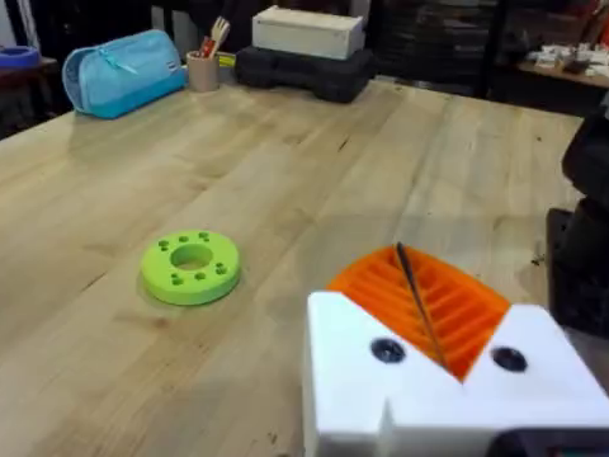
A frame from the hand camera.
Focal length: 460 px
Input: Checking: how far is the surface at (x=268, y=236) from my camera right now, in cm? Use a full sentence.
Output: The range from the camera to the surface at (x=268, y=236) is 48.3 cm.
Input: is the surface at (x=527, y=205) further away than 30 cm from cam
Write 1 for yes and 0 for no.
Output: 1
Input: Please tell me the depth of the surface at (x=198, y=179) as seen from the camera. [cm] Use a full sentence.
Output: From where the picture was taken, the surface at (x=198, y=179) is about 57.1 cm away.
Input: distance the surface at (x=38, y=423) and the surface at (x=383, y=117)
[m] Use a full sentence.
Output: The distance of the surface at (x=38, y=423) from the surface at (x=383, y=117) is about 0.658 m.
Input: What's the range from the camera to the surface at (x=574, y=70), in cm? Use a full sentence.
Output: The distance from the camera to the surface at (x=574, y=70) is 173.7 cm.
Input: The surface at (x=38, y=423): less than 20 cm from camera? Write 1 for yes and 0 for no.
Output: 0
